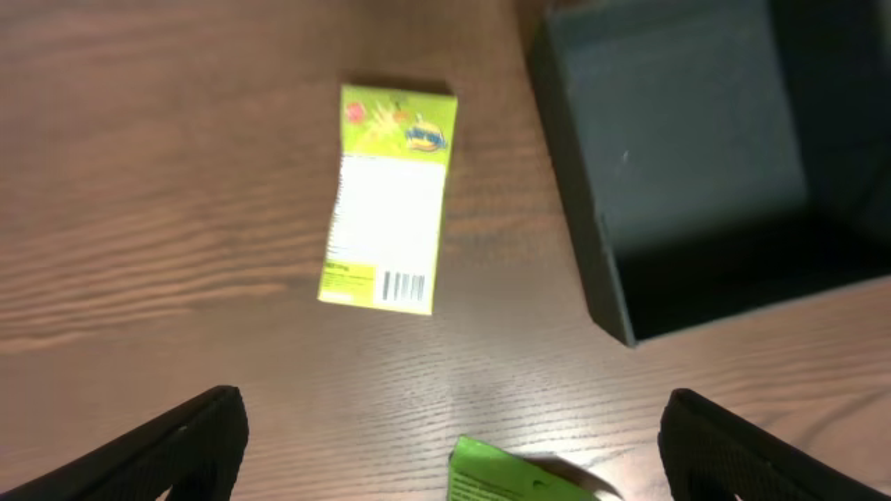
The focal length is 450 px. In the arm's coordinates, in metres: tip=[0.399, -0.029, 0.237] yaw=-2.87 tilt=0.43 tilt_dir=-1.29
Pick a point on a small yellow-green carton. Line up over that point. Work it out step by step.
Small yellow-green carton: at (397, 123)
Where the gripper would land: (446, 288)
Error right in the image ≈ -0.036 m
Error up in the image ≈ 0.115 m
Image right, in the arm's axes = (cos(yaw), sin(yaw)) = (cos(-2.87), sin(-2.87)) = (-0.963, -0.268)
Image up, in the arm's axes = (-sin(yaw), cos(yaw)) = (0.268, -0.963)
Move = error right × image right + error up × image up = -0.036 × (-0.963, -0.268) + 0.115 × (0.268, -0.963) = (0.065, -0.101) m
Goal = tip + move = (0.399, -0.029) + (0.065, -0.101) = (0.464, -0.130) m
Length of the move = √(0.065² + (-0.101)²) = 0.120 m
Lined up already (within 0.02 m)? 0.120 ≥ 0.02, so no
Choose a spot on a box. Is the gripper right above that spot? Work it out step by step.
Box: at (716, 99)
Where the gripper would land: (446, 288)
Error right in the image ≈ 0.195 m
Error up in the image ≈ 0.142 m
Image right, in the arm's axes = (cos(yaw), sin(yaw)) = (cos(-2.87), sin(-2.87)) = (-0.963, -0.268)
Image up, in the arm's axes = (-sin(yaw), cos(yaw)) = (0.268, -0.963)
Move = error right × image right + error up × image up = 0.195 × (-0.963, -0.268) + 0.142 × (0.268, -0.963) = (-0.150, -0.189) m
Goal = tip + move = (0.399, -0.029) + (-0.150, -0.189) = (0.249, -0.218) m
Length of the move = √((-0.150)² + (-0.189)²) = 0.241 m
Lined up (within 0.02 m)? 0.241 ≥ 0.02, so no
